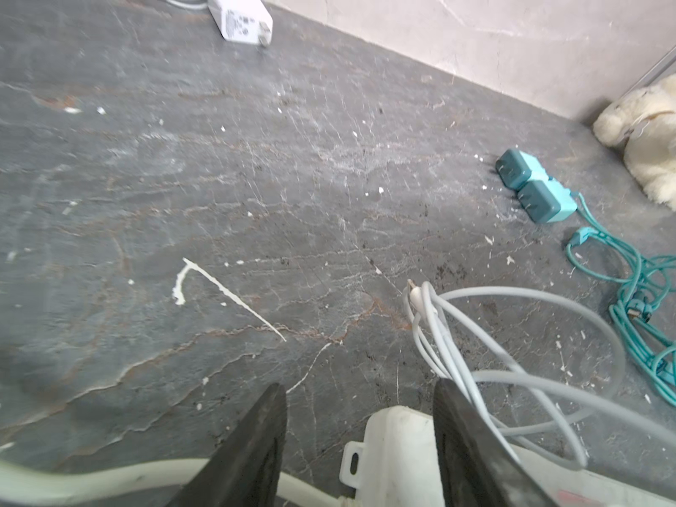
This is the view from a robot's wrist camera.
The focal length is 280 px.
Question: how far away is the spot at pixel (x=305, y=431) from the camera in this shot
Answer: About 13.9 cm.

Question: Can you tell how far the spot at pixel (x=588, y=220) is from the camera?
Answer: About 32.4 cm.

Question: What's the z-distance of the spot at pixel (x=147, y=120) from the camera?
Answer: About 20.6 cm.

